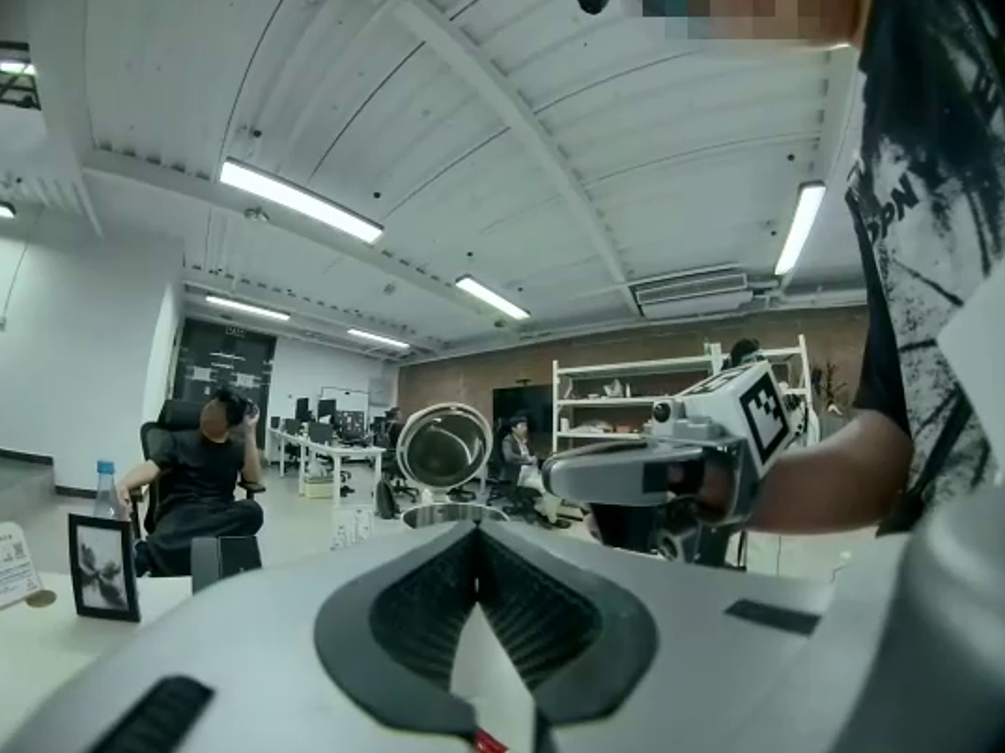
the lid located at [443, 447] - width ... 5 inches
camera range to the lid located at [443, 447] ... 15 inches
